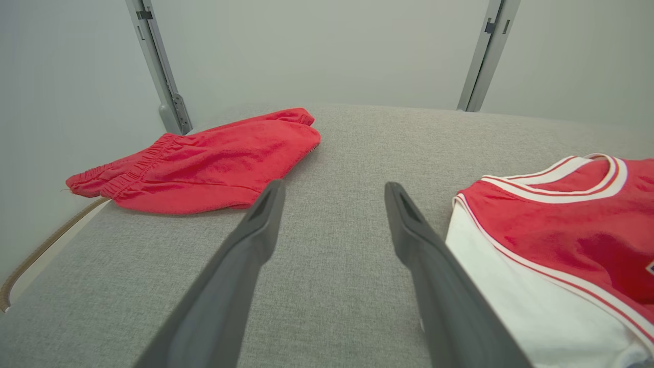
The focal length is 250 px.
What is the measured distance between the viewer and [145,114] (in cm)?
70.4

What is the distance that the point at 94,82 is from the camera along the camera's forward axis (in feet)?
1.771

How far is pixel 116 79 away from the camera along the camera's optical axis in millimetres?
596

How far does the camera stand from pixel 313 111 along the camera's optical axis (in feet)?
1.450

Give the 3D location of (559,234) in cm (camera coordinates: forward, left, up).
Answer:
(18.7, -18.3, -4.5)

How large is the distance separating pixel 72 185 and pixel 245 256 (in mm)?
347

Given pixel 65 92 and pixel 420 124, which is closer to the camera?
pixel 420 124

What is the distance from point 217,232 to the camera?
0.736 feet

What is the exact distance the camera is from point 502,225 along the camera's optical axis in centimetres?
21.5

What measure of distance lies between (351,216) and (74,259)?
25.3cm

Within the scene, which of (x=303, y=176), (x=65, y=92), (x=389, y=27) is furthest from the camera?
(x=389, y=27)

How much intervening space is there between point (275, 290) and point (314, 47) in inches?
28.90

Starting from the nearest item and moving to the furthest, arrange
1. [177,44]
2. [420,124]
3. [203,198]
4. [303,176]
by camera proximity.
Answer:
[203,198]
[303,176]
[420,124]
[177,44]

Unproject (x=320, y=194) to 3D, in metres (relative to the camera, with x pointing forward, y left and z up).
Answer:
(0.260, 0.006, -0.018)

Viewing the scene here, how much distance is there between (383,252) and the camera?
209 millimetres

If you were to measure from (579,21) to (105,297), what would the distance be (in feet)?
3.558

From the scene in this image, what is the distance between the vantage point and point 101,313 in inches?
6.85

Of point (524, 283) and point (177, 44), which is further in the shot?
point (177, 44)

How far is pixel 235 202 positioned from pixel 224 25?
72.6 centimetres

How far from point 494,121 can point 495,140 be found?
92 millimetres

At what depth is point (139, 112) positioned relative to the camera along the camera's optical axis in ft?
2.226

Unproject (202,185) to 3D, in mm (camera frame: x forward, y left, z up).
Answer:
(254, 126, -8)

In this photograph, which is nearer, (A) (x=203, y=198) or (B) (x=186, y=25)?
(A) (x=203, y=198)
